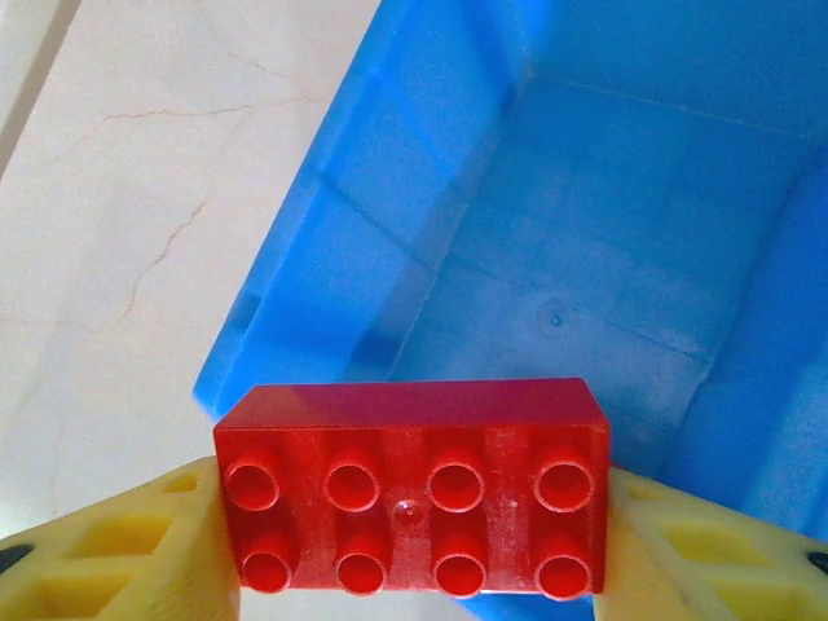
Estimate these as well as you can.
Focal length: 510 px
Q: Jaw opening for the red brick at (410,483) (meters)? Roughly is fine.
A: I'd put it at 0.03 meters.
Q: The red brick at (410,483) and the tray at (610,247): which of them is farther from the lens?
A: That's the tray.
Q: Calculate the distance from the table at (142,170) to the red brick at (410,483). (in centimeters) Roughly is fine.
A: Close to 34 centimeters.
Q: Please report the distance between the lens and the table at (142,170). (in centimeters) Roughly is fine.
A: Around 34 centimeters.
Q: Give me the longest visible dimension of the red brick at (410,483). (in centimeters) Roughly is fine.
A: I'd put the red brick at (410,483) at 6 centimeters.
